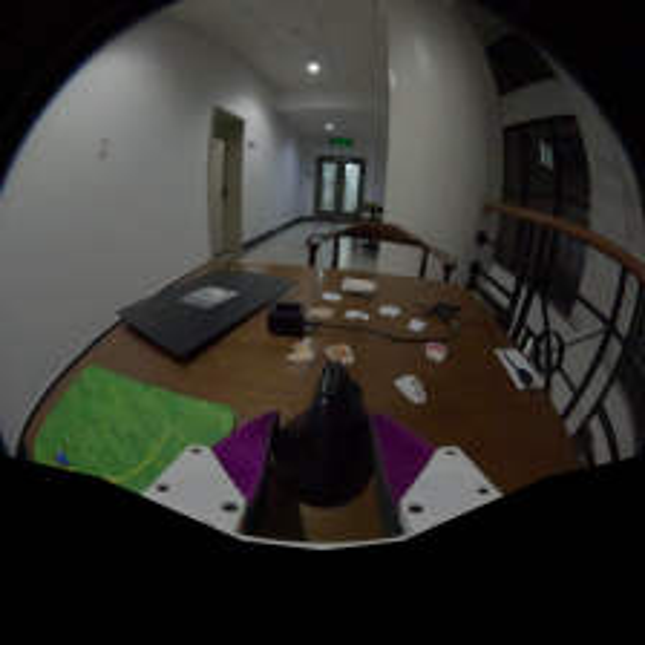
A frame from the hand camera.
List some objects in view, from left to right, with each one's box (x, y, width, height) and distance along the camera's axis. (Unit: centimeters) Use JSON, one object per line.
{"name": "black laptop", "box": [118, 268, 179, 92], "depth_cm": 35.0}
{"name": "paper sticker", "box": [181, 285, 58, 23], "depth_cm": 41.1}
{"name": "paper sticker", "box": [288, 340, 26, 23], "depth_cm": 31.8}
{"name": "wooden chair", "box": [305, 222, 153, 60], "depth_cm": 113.6}
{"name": "paper sticker", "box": [325, 346, 29, 20], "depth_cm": 32.2}
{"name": "wooden chair", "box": [351, 202, 32, 51], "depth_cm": 367.3}
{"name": "paper sticker", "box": [394, 374, 32, 29], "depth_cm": 26.9}
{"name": "paper sticker", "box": [426, 343, 20, 20], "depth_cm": 33.6}

